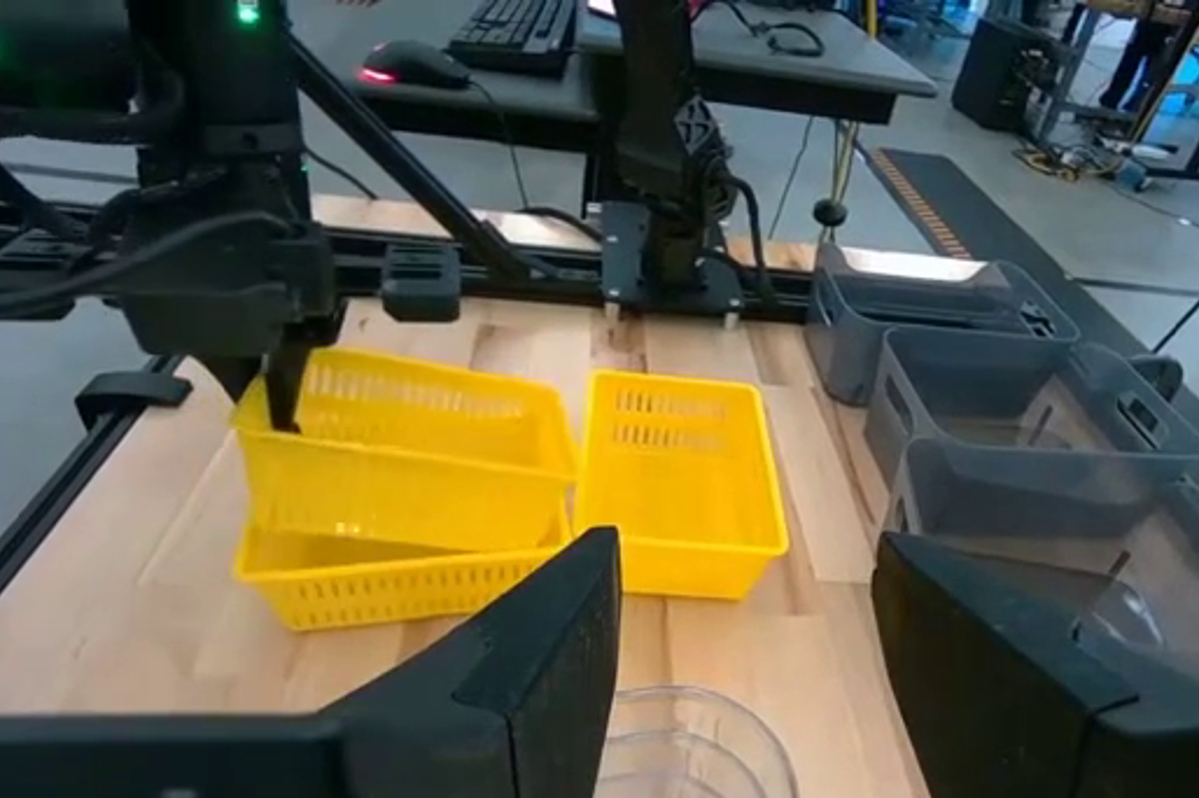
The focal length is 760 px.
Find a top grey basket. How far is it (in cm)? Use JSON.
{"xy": [978, 306], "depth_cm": 70.2}
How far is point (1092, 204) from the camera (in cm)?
380.3
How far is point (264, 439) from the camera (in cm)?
33.4
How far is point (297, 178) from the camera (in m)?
0.308
